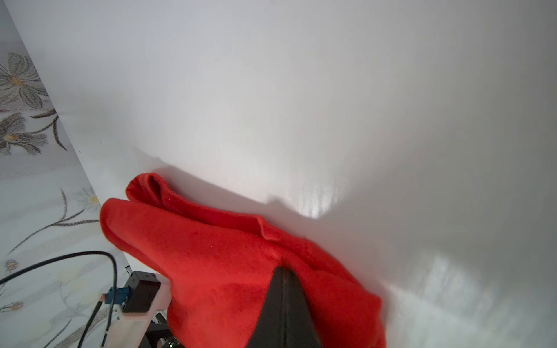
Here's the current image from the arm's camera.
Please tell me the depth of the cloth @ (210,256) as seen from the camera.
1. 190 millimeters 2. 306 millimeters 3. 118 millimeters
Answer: 3
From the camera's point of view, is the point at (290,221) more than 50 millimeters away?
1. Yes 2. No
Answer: 1
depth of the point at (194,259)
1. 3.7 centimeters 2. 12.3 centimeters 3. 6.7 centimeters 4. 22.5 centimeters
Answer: 2
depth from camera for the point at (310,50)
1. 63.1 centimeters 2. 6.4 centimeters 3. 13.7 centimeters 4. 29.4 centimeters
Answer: 2
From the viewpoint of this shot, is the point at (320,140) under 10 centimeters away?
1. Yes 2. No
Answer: 1
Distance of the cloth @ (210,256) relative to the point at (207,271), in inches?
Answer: 0.5 inches
